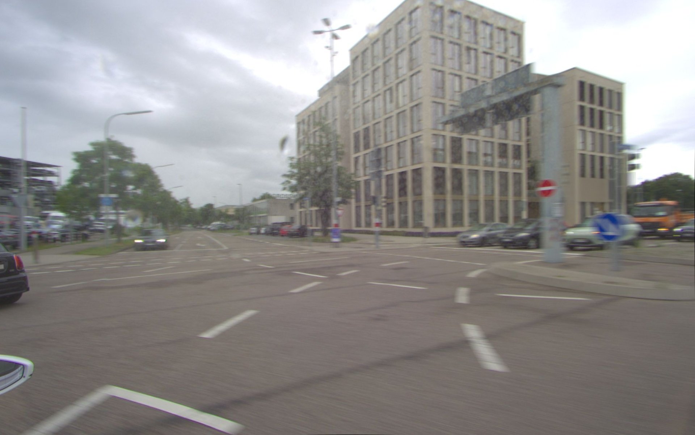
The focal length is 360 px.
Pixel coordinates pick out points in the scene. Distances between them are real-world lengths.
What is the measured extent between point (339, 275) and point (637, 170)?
8.50 meters

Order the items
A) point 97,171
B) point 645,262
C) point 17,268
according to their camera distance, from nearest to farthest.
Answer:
1. point 17,268
2. point 645,262
3. point 97,171

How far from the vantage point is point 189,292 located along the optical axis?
25.0 ft

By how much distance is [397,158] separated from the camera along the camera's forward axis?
44.1 metres

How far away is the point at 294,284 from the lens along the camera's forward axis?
8.52m

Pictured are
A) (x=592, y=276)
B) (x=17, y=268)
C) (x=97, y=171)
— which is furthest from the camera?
(x=97, y=171)

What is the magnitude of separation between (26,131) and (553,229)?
29531 mm

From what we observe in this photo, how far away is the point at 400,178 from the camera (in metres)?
44.3

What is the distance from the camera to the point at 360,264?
12.7 meters

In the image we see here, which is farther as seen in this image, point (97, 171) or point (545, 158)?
point (545, 158)

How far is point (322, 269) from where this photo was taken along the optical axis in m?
11.1

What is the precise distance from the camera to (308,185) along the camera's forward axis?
126ft

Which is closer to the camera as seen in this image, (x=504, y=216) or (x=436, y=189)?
(x=436, y=189)

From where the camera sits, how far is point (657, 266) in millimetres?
10950

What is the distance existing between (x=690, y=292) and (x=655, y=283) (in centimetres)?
180

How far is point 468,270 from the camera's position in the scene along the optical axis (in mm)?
10488

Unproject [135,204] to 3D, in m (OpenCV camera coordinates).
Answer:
(-22.64, -1.97, 37.92)

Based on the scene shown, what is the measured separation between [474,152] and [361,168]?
15.8 meters

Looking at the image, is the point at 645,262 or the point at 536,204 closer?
the point at 645,262

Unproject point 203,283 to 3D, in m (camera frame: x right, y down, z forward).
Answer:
(-3.61, 1.42, 8.90)

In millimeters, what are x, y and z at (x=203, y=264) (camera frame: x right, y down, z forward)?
(-5573, 1489, 13707)

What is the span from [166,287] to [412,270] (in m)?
6.66

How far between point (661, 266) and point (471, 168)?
32900 mm
